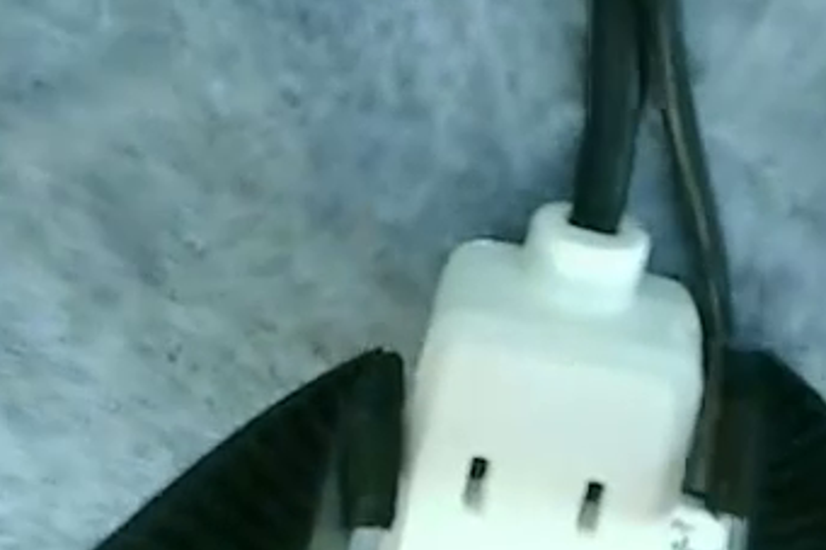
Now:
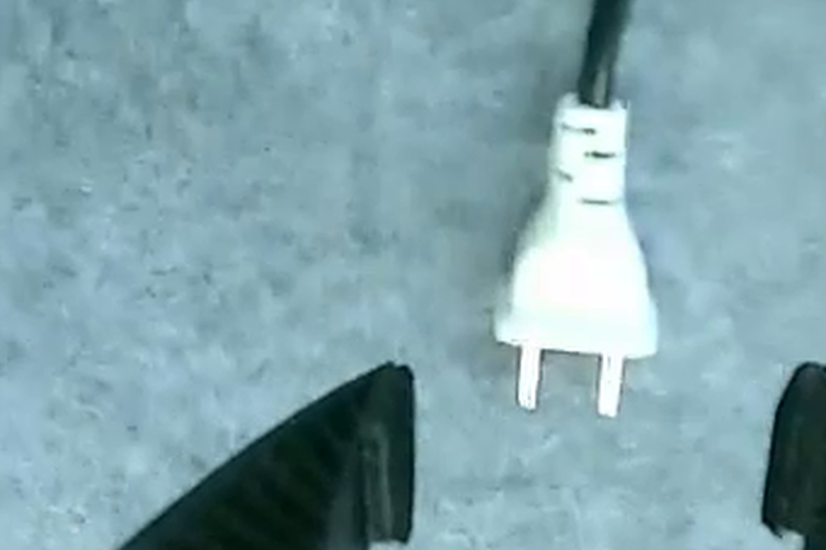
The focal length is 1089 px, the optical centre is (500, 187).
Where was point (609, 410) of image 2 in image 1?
out of view
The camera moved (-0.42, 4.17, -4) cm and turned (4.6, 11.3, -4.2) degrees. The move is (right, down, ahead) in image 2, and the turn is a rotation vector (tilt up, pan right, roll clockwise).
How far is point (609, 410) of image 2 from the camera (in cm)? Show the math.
Same point in image 1: out of view, so can't triangulate
Estimated depth ≈ 18.6 cm
